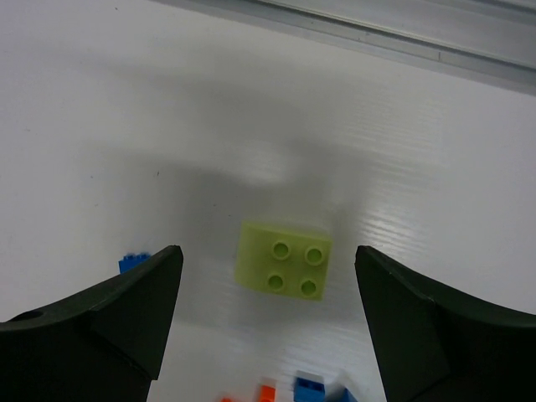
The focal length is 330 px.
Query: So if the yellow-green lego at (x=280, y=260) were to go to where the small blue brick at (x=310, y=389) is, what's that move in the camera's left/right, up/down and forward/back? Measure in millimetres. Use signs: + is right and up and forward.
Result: (17, -76, 20)
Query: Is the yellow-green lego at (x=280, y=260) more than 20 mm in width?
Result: yes
